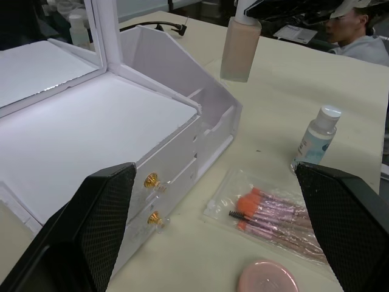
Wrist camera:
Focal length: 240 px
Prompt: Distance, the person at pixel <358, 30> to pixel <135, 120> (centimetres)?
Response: approx. 114.3 centimetres

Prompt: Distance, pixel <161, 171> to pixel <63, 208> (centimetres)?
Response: approx. 14.2 centimetres

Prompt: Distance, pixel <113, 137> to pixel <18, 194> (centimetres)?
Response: approx. 7.3 centimetres

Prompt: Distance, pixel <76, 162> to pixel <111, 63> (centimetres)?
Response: approx. 13.9 centimetres

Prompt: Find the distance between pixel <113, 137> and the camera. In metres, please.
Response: approx. 0.192 metres

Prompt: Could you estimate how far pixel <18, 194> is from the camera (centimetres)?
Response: approx. 14.6 centimetres

